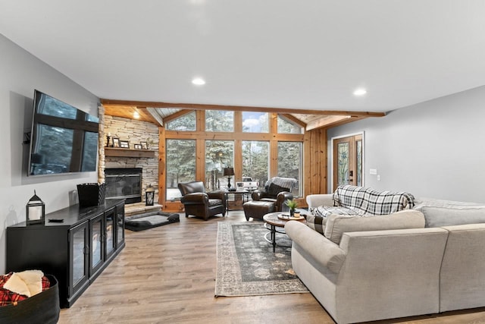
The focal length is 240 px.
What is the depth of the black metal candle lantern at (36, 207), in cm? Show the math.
Edges: (35, 190), (35, 224)
Real span ≈ 32.5 cm
Apparent span = 224 - 190 = 34 px
Depth = focal length · real span / apparent span = 240 · 32.5 / 34 = 229.4 cm
